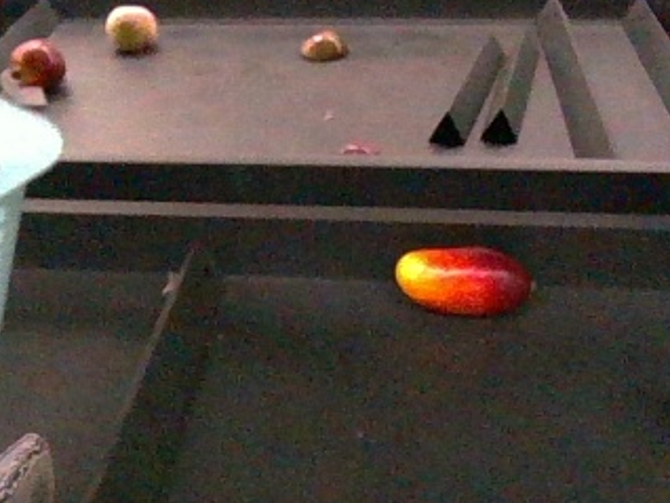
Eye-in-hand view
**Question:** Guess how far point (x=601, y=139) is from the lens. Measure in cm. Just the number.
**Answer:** 104.9

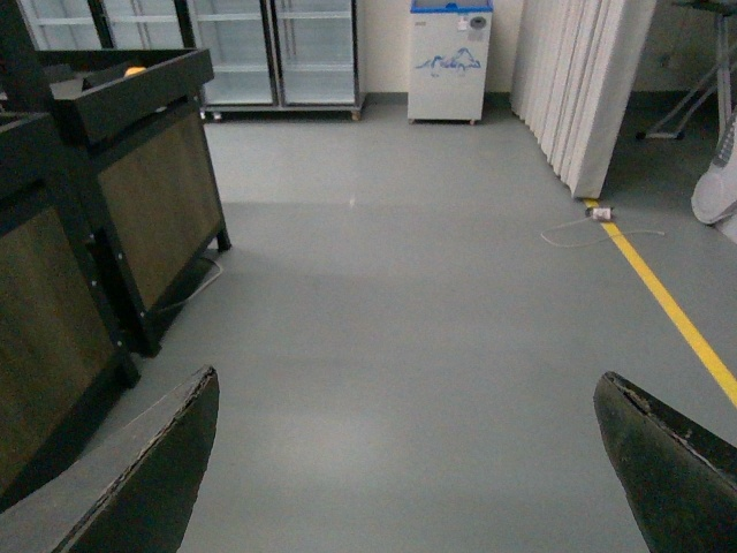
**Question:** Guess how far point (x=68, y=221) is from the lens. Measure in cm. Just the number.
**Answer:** 99.1

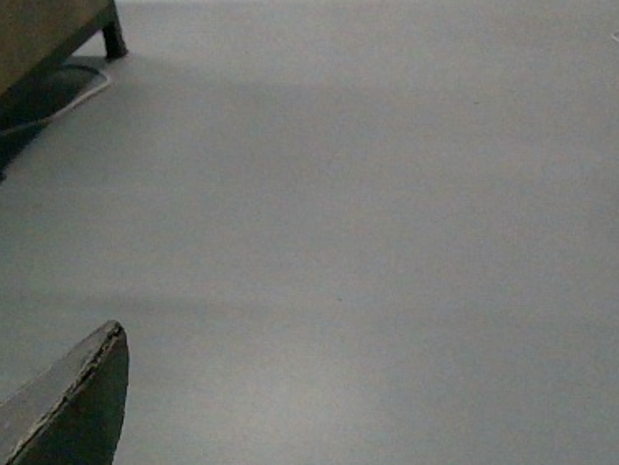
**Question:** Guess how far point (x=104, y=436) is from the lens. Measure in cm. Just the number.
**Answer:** 9.2

